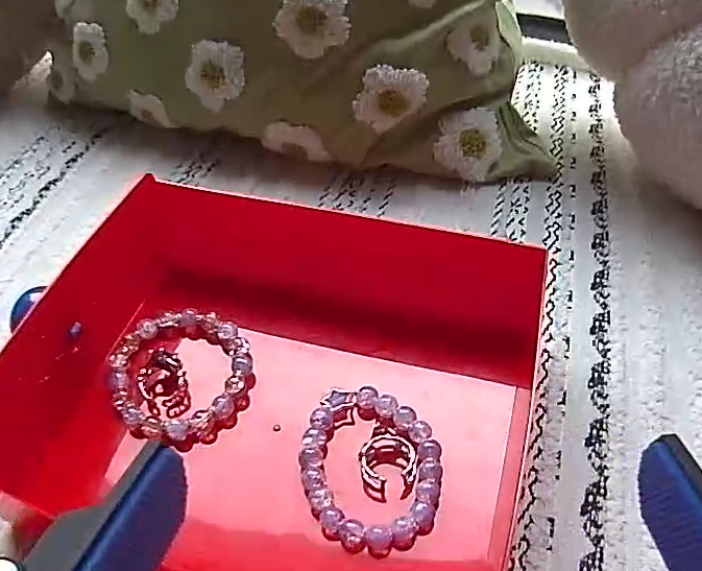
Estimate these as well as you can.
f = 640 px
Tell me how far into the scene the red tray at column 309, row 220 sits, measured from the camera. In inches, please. 11.7 inches
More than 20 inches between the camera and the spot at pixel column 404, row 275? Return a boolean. False
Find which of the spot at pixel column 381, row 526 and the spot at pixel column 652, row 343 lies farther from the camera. The spot at pixel column 652, row 343
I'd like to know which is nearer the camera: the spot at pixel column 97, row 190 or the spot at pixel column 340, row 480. The spot at pixel column 340, row 480
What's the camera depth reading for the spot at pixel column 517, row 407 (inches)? 10.8 inches
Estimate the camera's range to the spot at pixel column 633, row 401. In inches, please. 10.8 inches
